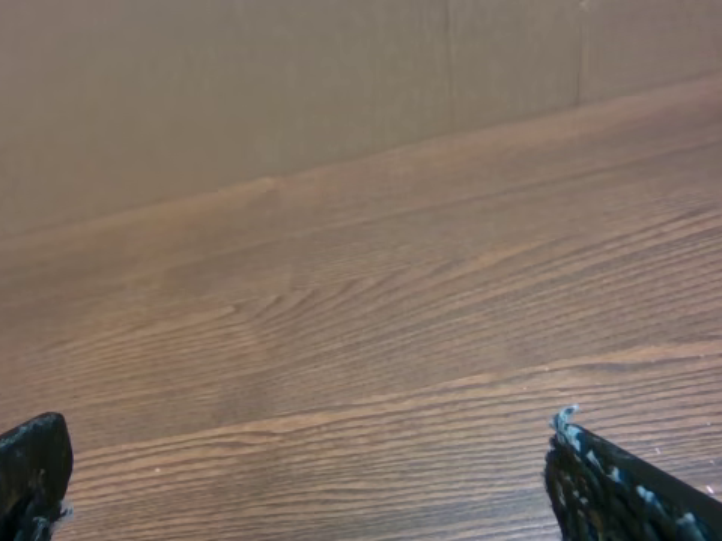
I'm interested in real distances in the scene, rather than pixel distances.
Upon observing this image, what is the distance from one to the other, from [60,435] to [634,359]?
28.8 centimetres

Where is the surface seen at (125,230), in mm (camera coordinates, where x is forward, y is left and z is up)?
(551, 277, 47)

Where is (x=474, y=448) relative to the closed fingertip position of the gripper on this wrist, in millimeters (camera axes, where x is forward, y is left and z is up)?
(161, -67, -58)

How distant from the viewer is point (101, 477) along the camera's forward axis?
10.85 inches

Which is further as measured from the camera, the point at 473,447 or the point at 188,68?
the point at 188,68

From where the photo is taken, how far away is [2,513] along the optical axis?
0.234 ft

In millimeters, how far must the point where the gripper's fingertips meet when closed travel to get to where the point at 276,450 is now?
196

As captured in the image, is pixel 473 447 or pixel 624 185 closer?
pixel 473 447

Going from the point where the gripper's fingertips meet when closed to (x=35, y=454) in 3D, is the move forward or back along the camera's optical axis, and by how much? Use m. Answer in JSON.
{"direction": "back", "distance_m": 0.017}

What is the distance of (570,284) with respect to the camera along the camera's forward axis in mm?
345

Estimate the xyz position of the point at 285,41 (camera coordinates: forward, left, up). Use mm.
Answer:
(522, 83, 249)

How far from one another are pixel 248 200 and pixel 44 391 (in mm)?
290

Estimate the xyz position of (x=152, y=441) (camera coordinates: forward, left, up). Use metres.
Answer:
(0.293, 0.130, -0.106)

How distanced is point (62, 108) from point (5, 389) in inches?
13.24

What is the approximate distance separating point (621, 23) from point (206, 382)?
1.877 ft

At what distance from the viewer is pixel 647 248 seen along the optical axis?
0.36 meters

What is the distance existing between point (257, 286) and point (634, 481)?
0.36 meters

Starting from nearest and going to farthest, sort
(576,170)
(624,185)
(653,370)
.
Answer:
(653,370) < (624,185) < (576,170)

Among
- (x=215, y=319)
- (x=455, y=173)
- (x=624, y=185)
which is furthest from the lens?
(x=455, y=173)

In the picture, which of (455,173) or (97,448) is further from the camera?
(455,173)

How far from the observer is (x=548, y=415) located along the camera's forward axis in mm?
265

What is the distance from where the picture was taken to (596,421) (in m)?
0.26

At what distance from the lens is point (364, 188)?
522mm

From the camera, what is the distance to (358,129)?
0.59 m

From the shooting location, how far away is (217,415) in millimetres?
301

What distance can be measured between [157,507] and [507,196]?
0.37 meters

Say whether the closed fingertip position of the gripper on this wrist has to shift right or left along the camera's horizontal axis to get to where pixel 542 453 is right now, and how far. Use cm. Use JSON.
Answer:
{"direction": "right", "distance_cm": 9.8}
